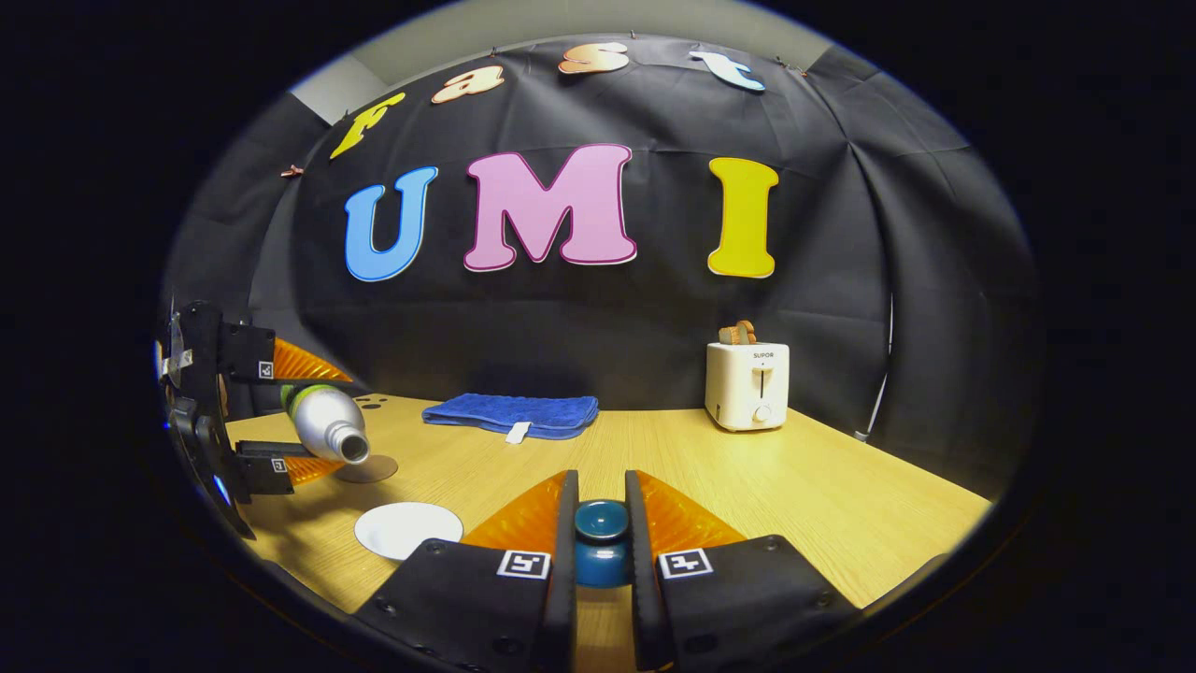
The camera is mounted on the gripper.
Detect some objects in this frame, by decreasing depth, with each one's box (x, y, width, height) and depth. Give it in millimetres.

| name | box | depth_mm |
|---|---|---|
| blue letter U | [345, 166, 92, 116] | 571 |
| yellow letter I | [707, 157, 71, 122] | 560 |
| blue towel | [422, 394, 176, 45] | 541 |
| pink letter M | [464, 144, 172, 128] | 540 |
| white toaster | [705, 342, 85, 89] | 447 |
| brown round coaster | [333, 454, 65, 29] | 290 |

